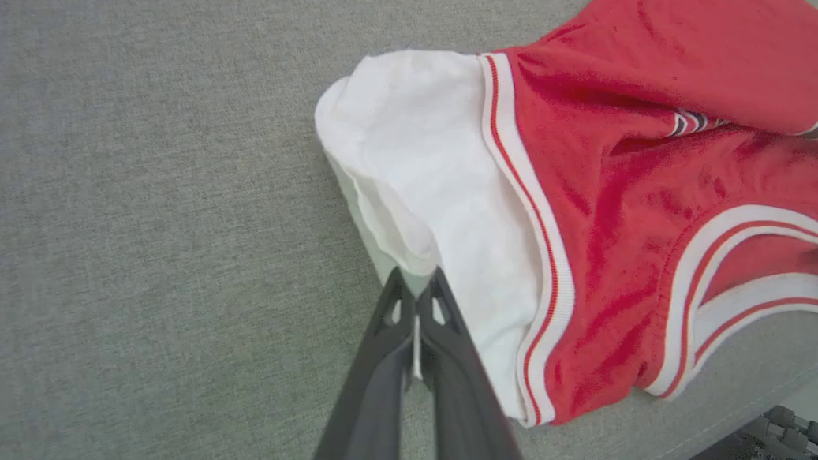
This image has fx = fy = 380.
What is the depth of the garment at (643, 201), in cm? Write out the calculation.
Actual span ≈ 20.1 cm
Edge pixels: (582, 11), (698, 370)
Span in pixels = √((698 − 582)² + (370 − 11)²) = 377 px
Distance = focal length × actual span ÷ span in pixels = 380 × 20.1 ÷ 377 = 20.3 cm
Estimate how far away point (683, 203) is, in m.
0.189
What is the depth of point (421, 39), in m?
0.189
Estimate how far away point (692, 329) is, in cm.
17.4
